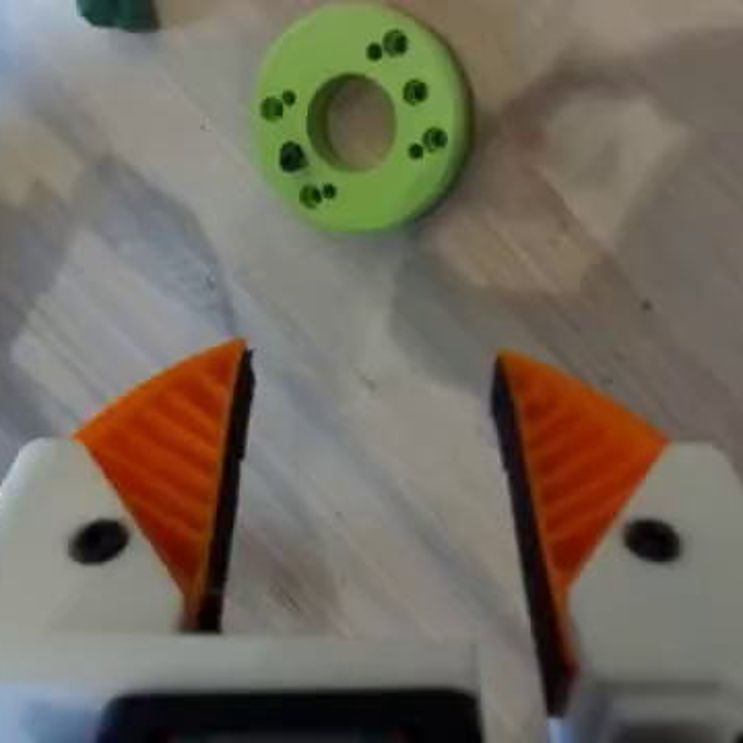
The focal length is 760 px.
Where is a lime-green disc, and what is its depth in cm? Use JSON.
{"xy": [351, 42], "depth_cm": 28.8}
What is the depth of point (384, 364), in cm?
34.8
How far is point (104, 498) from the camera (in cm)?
15.5
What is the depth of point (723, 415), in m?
0.31
